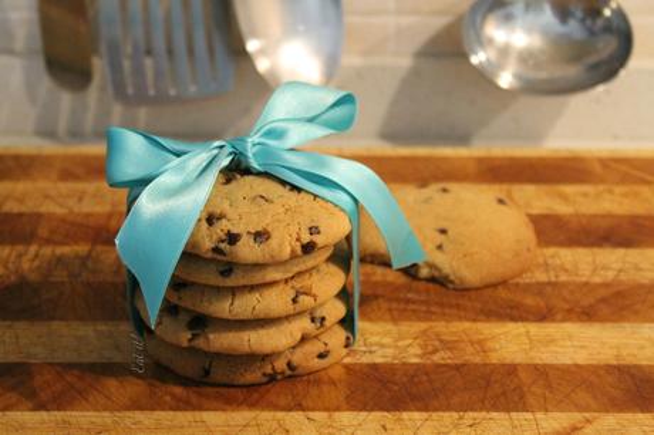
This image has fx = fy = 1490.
Would you say the ribbon tail seen at 167,222 is wider than 1 cm? Reply YES or NO. Answer: YES.
Can you estimate how wide the teal satin ribbon seen at 266,151 actually is? Answer: 9.2 cm.
the stack of cookie seen at 255,286, width Answer: 7.4 cm.
